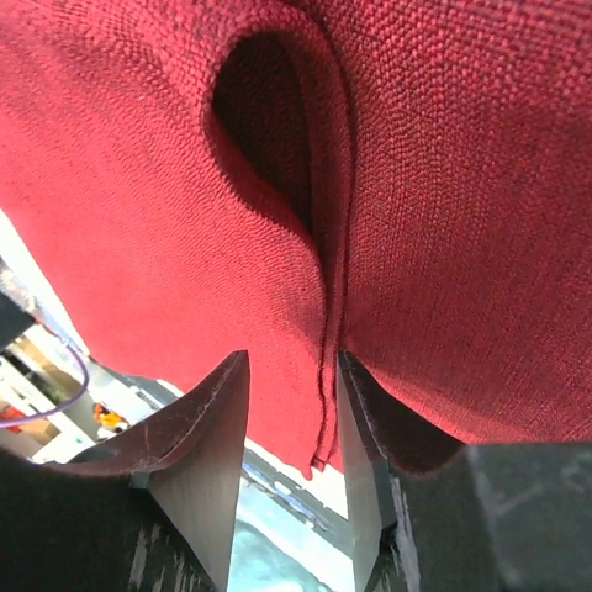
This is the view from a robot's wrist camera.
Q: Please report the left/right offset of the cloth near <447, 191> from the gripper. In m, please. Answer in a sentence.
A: Seen from the wrist camera, the cloth near <447, 191> is offset from the fingertips by 0.03 m right.
